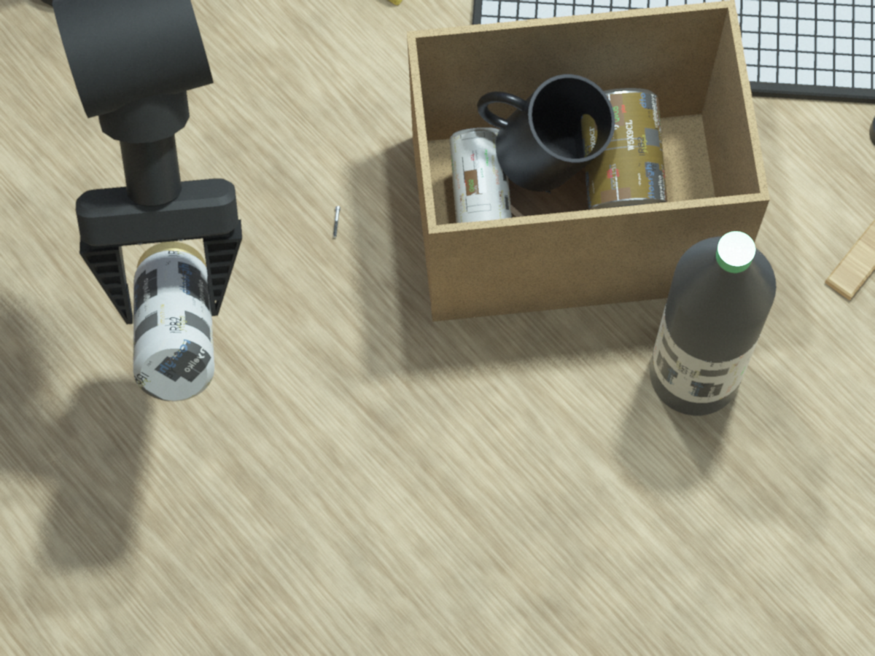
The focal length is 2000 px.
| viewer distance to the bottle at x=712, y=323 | 169 cm |
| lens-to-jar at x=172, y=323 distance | 166 cm |
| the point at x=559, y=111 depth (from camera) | 190 cm |
